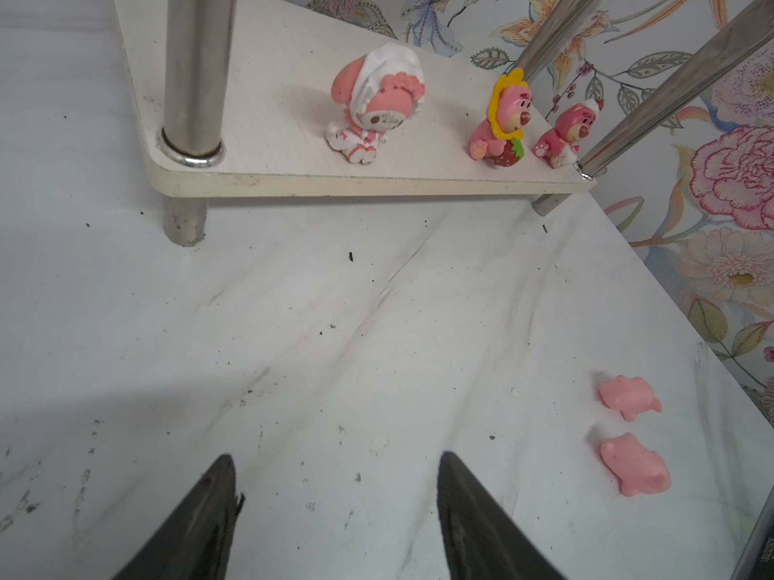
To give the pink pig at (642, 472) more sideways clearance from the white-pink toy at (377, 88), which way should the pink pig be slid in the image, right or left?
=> right
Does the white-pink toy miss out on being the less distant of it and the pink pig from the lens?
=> no
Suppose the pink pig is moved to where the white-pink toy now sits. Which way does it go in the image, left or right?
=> left
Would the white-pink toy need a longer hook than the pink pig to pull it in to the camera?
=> no
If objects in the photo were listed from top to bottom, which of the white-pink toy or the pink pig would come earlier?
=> the white-pink toy
